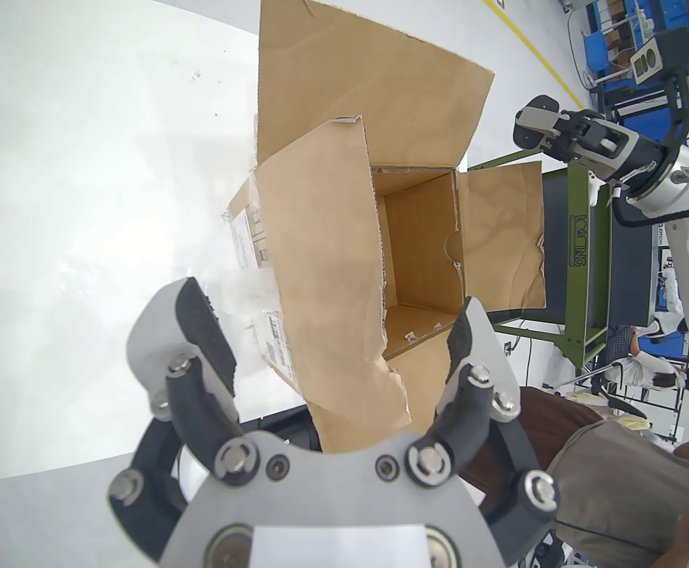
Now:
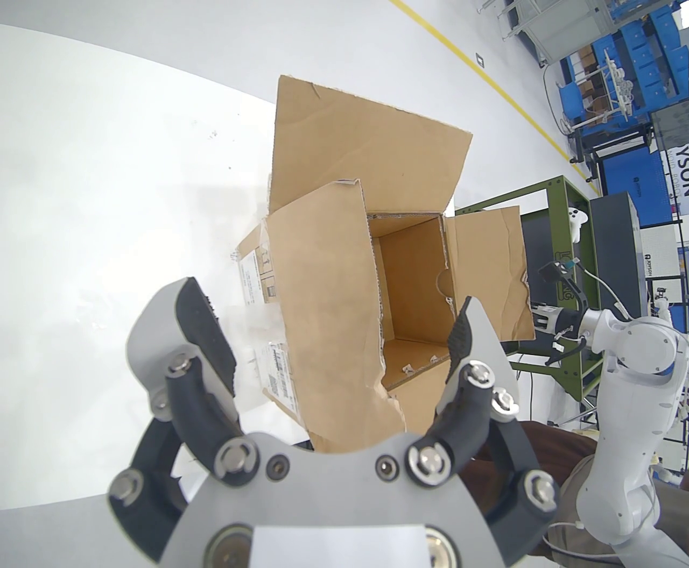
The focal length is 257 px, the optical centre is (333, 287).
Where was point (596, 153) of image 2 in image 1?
[618, 111]
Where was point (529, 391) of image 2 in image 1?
[527, 354]
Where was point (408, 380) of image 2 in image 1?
[411, 347]
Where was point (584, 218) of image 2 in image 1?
[603, 181]
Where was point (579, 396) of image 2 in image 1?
[580, 363]
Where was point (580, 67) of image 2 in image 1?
[607, 15]
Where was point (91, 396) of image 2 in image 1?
[85, 365]
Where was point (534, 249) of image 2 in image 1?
[547, 212]
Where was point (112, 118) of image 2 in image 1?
[82, 61]
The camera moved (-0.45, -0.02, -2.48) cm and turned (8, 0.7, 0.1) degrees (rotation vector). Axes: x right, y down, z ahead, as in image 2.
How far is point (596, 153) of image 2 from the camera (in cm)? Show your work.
Same point in image 1: (618, 111)
Lens distortion: too large to triangulate
Estimated depth ≈ 352.3 cm
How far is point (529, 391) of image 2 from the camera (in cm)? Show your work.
Same point in image 1: (527, 354)
Lens distortion: too large to triangulate
Estimated depth ≈ 226.6 cm
